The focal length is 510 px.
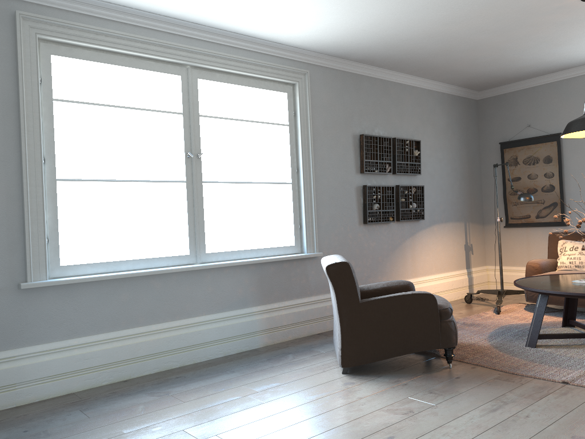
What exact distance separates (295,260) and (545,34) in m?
3.18

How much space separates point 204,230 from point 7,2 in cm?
210

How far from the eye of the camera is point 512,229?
6.69 meters

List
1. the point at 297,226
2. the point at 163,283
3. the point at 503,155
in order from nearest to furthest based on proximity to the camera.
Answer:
the point at 163,283 < the point at 297,226 < the point at 503,155

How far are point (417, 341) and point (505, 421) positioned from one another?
37.2 inches

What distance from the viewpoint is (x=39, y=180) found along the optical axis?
11.1ft

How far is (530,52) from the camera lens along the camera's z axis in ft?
17.5

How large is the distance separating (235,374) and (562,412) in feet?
6.89

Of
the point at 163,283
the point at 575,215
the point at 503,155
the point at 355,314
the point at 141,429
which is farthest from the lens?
the point at 503,155

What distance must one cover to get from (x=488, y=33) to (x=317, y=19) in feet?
5.55

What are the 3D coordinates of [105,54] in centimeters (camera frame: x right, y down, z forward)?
(-139, -120, 377)

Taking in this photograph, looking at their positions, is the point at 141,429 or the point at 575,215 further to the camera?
the point at 575,215

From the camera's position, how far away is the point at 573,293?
3546mm

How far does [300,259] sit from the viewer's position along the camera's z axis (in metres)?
4.84

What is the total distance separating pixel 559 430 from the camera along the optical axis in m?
2.48

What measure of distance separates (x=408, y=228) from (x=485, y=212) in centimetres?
169

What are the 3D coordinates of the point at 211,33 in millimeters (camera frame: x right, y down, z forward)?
(-685, -1538, 4266)

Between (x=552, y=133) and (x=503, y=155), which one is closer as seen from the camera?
(x=552, y=133)

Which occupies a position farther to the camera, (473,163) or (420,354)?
(473,163)

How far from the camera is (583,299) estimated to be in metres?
4.79

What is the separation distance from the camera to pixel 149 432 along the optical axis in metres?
2.69

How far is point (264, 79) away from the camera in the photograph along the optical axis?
4.73 metres

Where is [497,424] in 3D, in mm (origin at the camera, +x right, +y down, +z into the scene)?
(1046, 1060, 2580)
